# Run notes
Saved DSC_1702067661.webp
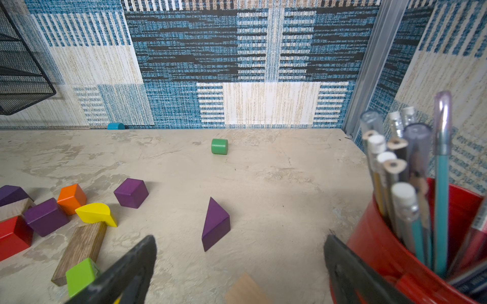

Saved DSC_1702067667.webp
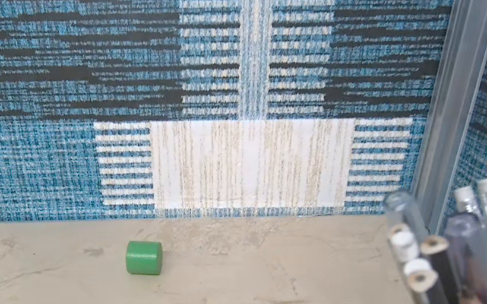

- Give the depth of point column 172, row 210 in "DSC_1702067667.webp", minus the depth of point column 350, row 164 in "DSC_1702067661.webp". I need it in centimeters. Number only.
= 19.7
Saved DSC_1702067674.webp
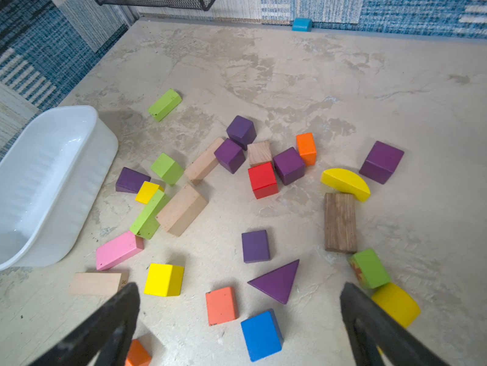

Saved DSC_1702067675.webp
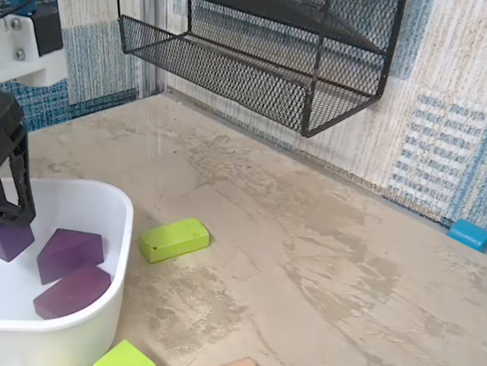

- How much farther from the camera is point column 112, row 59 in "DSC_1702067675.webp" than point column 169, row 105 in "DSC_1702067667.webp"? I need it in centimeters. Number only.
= 25.5
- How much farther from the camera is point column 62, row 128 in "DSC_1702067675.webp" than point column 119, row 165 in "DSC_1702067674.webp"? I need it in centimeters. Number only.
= 25.8
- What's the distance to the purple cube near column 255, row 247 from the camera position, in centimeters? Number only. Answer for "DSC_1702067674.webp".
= 23.6
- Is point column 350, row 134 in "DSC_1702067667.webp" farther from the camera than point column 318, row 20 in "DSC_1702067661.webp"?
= Yes
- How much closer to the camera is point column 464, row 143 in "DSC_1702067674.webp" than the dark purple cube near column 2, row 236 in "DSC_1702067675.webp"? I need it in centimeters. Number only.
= 6.5
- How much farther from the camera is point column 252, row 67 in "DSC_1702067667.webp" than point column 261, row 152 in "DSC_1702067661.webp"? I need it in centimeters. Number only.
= 12.0
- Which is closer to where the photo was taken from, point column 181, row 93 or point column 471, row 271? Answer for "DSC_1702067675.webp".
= point column 471, row 271
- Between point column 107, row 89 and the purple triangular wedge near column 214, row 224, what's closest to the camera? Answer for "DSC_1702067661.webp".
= purple triangular wedge near column 214, row 224
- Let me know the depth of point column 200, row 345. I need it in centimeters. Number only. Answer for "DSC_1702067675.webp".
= 32.6
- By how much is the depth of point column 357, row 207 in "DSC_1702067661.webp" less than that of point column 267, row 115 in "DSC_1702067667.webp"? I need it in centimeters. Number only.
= 25.8
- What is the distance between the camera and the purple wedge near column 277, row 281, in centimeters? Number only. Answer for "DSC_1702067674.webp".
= 20.4
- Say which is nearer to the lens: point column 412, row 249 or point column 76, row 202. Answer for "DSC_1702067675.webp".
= point column 76, row 202
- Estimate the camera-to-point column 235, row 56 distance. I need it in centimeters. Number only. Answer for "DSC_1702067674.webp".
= 40.9
